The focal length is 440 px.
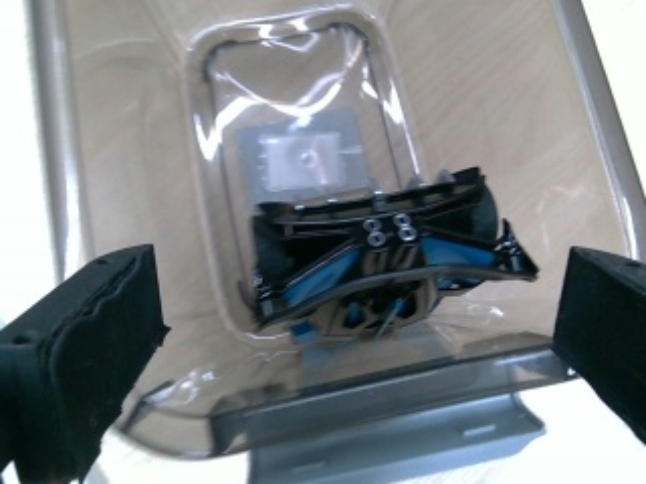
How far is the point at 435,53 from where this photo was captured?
0.275 metres

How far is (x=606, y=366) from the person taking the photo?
0.081m

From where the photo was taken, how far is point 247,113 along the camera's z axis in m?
0.262

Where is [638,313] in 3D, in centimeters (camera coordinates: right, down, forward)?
(5.3, 1.2, 7.3)

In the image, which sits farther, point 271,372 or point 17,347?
point 271,372

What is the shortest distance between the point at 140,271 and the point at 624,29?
336mm

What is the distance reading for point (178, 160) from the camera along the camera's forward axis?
25.6cm

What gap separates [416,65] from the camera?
0.273 metres

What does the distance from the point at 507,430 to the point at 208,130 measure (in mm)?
217

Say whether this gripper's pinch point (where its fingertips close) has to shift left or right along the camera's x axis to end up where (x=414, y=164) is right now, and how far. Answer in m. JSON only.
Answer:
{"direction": "right", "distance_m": 0.045}

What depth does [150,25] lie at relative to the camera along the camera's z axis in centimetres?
27.3

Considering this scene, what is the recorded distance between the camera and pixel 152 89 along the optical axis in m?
0.264

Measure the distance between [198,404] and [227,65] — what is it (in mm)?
200

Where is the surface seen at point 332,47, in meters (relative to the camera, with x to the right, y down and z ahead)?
(0.006, -0.122, 0.273)

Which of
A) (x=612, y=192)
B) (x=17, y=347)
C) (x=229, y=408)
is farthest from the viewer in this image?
(x=612, y=192)

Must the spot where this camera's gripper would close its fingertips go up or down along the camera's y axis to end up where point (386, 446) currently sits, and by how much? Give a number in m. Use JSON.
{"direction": "down", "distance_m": 0.055}

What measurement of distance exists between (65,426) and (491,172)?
252 millimetres

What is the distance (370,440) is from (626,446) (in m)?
0.185

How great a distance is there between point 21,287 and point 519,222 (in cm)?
28.7

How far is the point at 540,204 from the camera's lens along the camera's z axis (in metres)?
0.259

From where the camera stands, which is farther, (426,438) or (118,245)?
(118,245)

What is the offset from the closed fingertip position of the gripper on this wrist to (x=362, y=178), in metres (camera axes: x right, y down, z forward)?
(0.014, -0.044, 0.143)

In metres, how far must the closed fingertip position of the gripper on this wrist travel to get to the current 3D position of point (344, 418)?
0.041

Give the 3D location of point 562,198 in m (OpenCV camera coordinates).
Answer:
(0.142, -0.026, 0.260)

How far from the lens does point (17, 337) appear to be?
0.060 m

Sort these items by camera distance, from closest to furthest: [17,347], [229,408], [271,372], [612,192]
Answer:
[17,347] → [229,408] → [271,372] → [612,192]

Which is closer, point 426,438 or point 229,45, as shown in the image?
point 426,438
